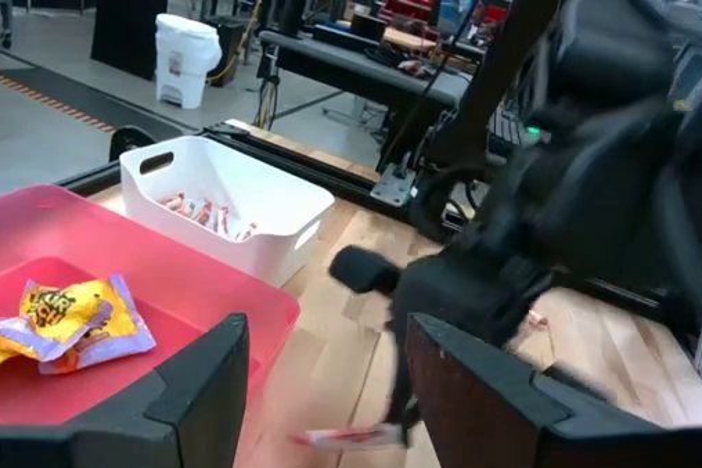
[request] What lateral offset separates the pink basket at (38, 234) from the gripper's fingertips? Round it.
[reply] 23 centimetres left
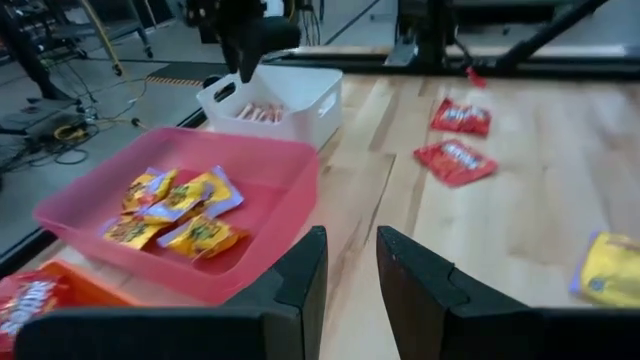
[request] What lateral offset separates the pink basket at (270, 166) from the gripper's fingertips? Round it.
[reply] 8 centimetres left
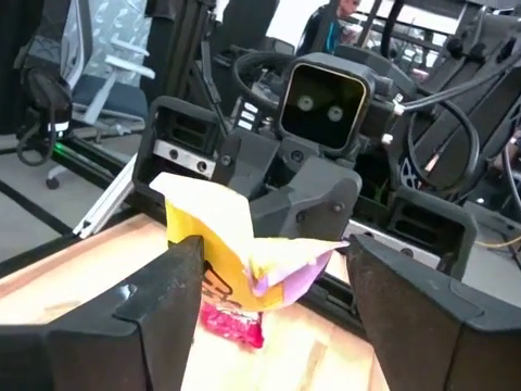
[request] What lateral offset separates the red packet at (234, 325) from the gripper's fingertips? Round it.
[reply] 3 centimetres left
